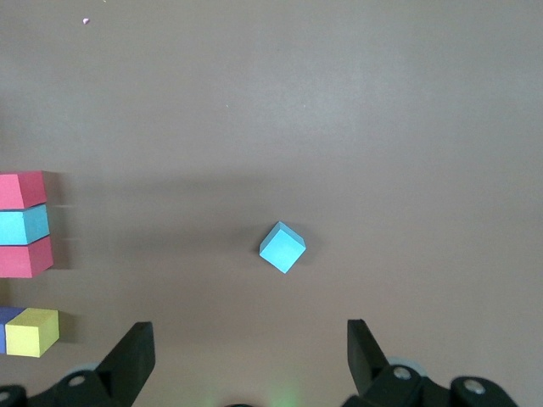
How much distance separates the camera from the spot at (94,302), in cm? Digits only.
65.7
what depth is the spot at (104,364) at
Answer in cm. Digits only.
11.4
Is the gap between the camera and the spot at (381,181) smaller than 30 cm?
no
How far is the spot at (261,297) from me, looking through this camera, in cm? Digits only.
65.7
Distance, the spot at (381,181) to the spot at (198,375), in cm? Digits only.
54.9
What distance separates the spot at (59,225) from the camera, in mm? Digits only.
624
